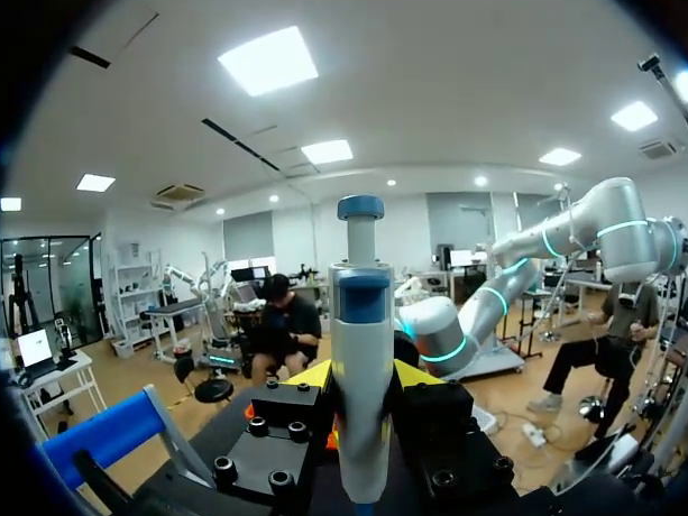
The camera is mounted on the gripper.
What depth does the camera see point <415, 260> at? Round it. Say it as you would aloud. five hundred twenty centimetres
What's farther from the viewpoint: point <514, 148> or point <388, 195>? point <388, 195>
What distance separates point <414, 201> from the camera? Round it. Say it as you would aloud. five hundred twenty centimetres
